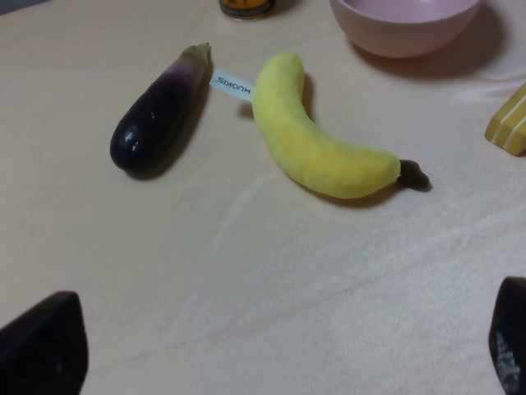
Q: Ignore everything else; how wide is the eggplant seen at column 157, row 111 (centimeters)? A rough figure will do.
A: That'd be about 4 centimeters.
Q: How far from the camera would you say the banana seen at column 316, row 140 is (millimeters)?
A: 396 millimeters from the camera.
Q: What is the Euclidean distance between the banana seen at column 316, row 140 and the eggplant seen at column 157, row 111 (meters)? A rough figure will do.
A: Just about 0.15 meters.
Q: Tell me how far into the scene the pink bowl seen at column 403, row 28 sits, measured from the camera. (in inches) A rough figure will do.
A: Looks like 17 inches.
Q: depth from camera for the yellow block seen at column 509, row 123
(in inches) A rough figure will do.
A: 16 inches or so.
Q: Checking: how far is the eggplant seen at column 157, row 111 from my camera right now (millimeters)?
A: Around 438 millimeters.
